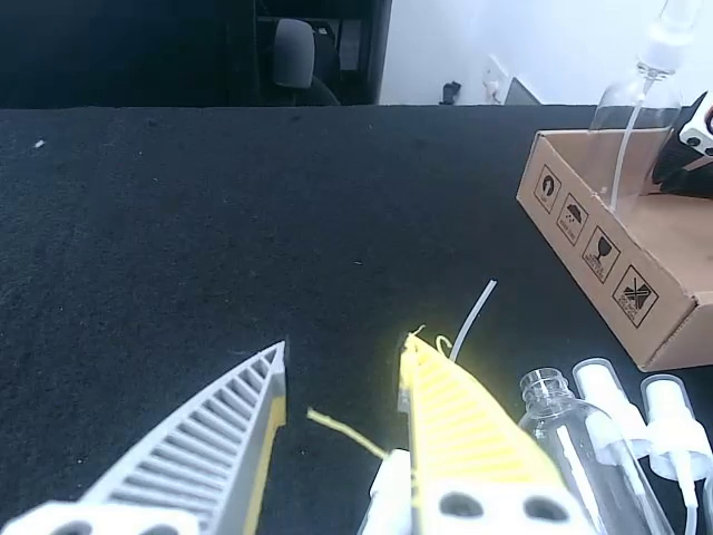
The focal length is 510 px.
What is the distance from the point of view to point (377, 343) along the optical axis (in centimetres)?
27.5

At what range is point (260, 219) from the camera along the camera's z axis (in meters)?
0.353

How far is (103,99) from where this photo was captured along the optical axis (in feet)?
2.248

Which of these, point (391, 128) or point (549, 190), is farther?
point (391, 128)

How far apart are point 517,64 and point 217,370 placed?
149.4 centimetres

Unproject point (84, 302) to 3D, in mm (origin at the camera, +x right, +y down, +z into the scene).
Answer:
(-148, 24, 288)

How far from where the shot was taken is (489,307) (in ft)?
0.984

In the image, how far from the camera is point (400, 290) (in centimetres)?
30.7

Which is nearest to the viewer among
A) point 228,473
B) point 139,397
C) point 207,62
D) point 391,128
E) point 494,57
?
point 228,473

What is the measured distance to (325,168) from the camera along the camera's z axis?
1.335ft

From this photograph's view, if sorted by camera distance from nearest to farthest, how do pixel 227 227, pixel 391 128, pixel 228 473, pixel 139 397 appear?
pixel 228 473
pixel 139 397
pixel 227 227
pixel 391 128

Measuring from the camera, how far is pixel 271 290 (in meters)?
0.301

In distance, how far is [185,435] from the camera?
0.095m

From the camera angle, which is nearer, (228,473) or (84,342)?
(228,473)

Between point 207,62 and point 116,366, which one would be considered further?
point 207,62

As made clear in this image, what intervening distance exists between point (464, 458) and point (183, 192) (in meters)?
0.329

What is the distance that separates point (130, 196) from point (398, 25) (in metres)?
1.801

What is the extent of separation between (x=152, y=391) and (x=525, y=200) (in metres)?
0.284

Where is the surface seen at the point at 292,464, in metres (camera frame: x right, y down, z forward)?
(-0.023, 0.088, 0.219)

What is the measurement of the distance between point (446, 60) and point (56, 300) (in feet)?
5.925

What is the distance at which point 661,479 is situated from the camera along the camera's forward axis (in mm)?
228

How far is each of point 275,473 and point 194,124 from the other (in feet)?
1.080

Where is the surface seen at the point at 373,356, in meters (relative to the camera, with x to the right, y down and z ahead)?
(0.015, 0.051, 0.269)
